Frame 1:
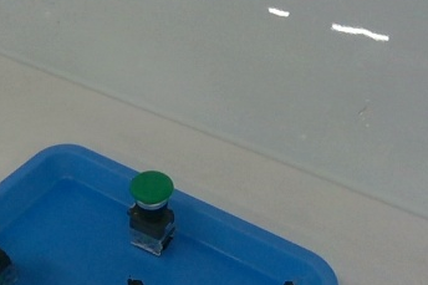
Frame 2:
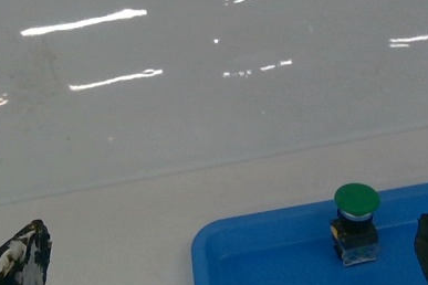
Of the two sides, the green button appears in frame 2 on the right.
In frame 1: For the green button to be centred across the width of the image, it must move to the right.
